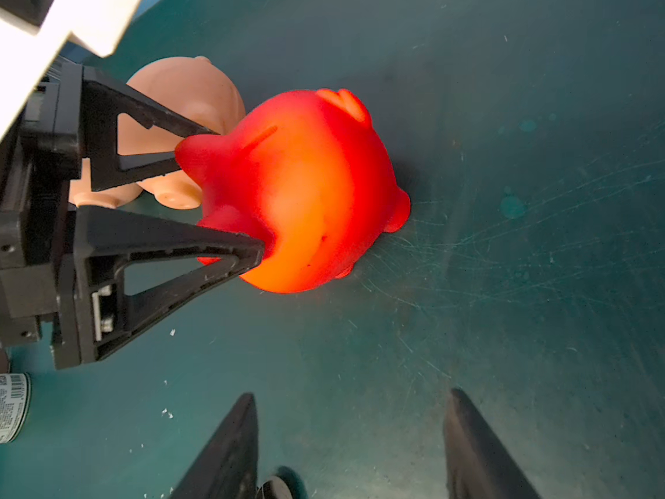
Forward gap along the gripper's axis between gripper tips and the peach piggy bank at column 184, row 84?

Roughly 0.252 m.

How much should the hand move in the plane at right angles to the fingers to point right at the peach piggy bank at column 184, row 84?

Left 0.126 m and up 0.024 m.

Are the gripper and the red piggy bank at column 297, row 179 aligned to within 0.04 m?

Yes.

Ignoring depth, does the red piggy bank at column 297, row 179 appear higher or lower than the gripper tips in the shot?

Higher.

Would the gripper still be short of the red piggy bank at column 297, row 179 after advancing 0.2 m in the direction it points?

No.

